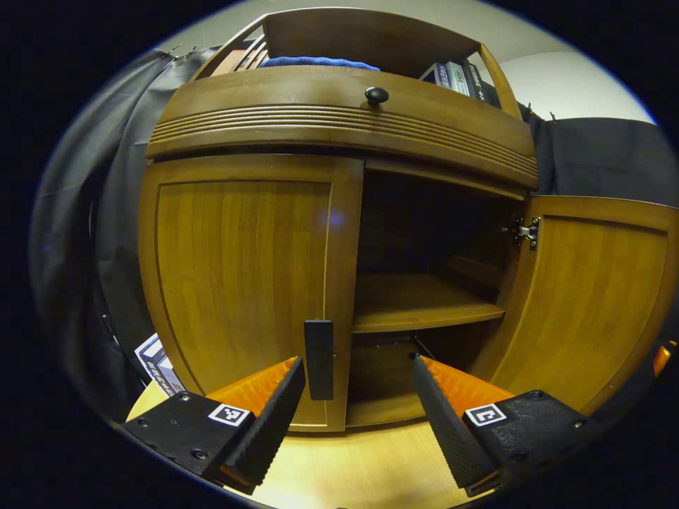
Determine whether point (374, 164) is located at a distance greater than 47 cm from the camera. True or false?
False

Is point (526, 167) out past 50 cm from the camera? True or false?
False

Please determine how far apart point (469, 220) and point (397, 229) are. No need to be exact.
19 cm

Which is more close to camera, point (534, 268) or point (469, 220)?
Point (534, 268)

need distance point (534, 268) to point (455, 107)
No need to be exact.
28 cm

Tell me the distance between point (211, 226) and point (526, 167). No need to be exact.
43 cm

